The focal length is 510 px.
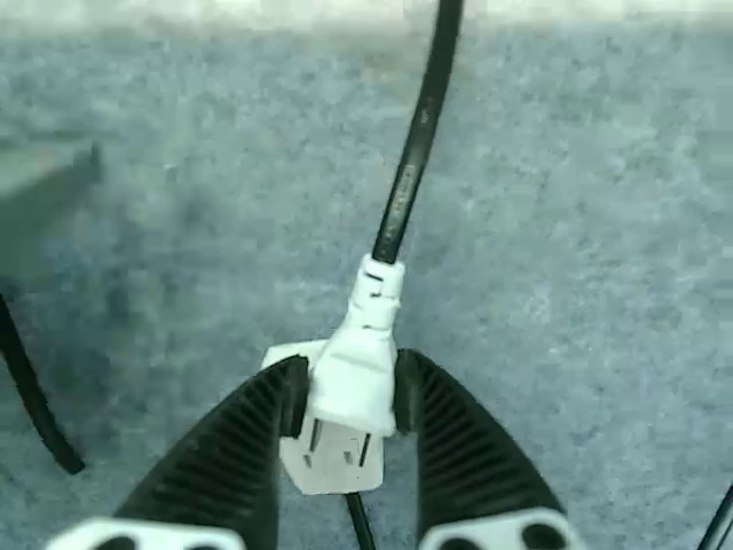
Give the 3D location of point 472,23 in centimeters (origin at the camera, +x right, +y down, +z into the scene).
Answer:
(2.2, -6.1, 12.5)

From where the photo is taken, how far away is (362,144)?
13.6 centimetres

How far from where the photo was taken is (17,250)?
0.490 feet

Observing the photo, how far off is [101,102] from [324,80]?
0.190ft

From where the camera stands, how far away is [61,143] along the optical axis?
0.137 meters

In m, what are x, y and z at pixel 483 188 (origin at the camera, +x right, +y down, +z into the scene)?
(0.028, -0.024, 0.140)

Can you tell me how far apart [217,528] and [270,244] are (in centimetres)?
8.4

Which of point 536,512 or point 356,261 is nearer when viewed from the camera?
point 536,512

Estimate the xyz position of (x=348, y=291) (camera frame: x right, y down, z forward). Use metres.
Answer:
(-0.009, 0.005, 0.152)

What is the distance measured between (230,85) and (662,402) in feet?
0.524

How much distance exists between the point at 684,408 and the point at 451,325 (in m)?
0.082

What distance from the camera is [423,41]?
126mm

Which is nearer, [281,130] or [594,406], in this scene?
[281,130]

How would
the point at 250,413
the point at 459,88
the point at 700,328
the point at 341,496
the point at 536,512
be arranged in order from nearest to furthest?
the point at 536,512, the point at 250,413, the point at 459,88, the point at 700,328, the point at 341,496

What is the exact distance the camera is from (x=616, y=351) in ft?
0.521

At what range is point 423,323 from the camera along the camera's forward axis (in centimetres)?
15.6

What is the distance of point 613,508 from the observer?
0.184m

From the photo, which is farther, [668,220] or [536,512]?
[668,220]

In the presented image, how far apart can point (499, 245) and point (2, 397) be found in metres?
0.168

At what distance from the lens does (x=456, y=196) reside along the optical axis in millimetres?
141

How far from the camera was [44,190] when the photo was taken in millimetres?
142

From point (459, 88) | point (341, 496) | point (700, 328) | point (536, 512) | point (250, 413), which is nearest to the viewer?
point (536, 512)

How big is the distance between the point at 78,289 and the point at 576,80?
15.0 cm
